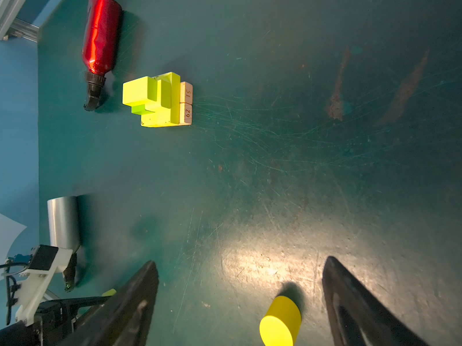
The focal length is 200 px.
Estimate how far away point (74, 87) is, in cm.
45.6
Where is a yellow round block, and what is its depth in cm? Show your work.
Position in the image: (280, 322)
Opposite edges: (263, 317), (299, 329)
Span in pixels = sqrt((299 - 263)**2 + (329 - 317)**2) = 38 px
Actual span ~ 3.4 cm
Depth = focal length * actual span / span in pixels = 200 * 3.4 / 38 = 17.9 cm
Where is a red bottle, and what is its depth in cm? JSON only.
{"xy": [99, 67], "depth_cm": 33.9}
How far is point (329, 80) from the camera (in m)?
0.175
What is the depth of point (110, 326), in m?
0.063
